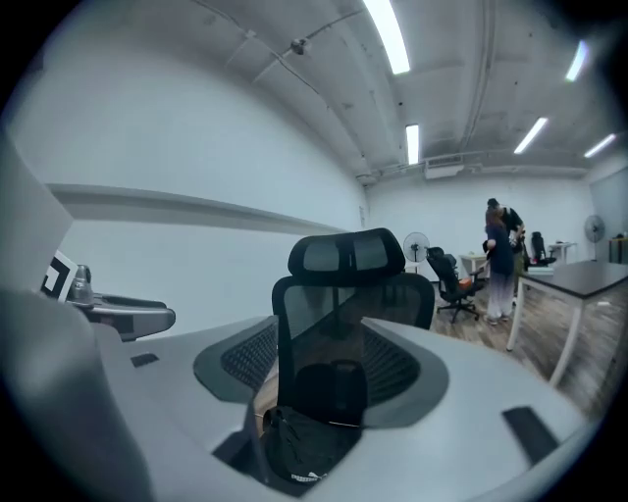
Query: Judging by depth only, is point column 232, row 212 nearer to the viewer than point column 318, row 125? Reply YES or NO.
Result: YES
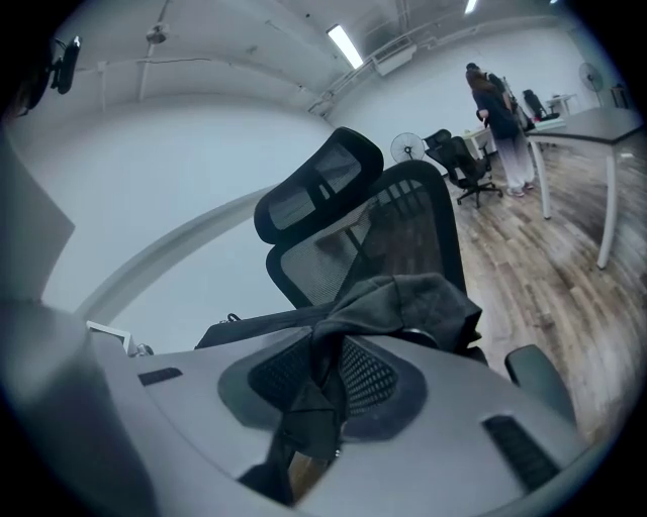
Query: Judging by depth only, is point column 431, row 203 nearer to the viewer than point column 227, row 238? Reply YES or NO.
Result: YES
